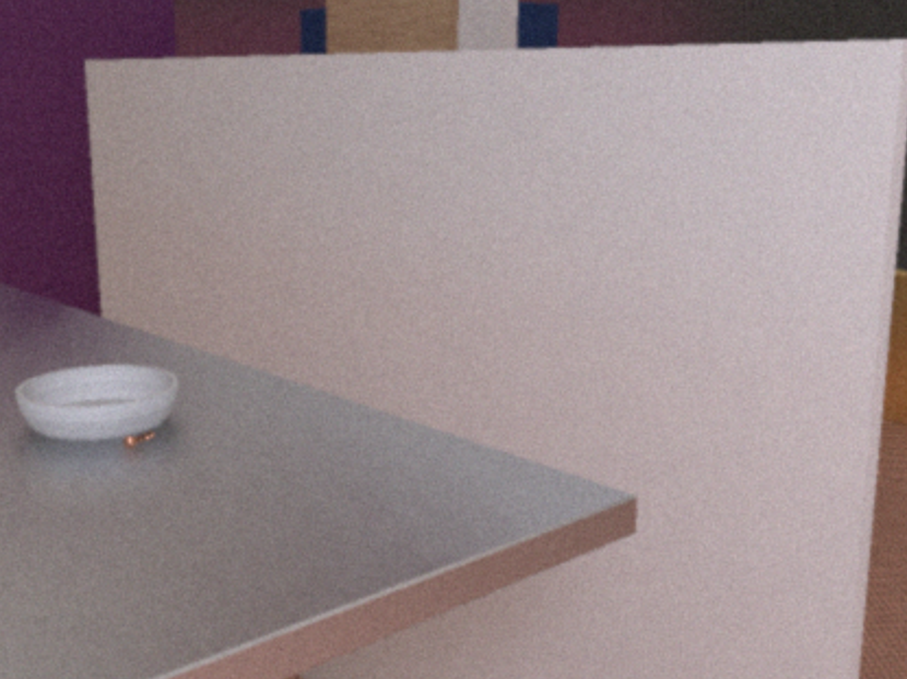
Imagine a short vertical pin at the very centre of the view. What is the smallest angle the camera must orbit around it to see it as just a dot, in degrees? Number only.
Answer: 77
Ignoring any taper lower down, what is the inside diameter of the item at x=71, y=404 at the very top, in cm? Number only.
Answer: 13
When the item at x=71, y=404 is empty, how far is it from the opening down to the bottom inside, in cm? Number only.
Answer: 3
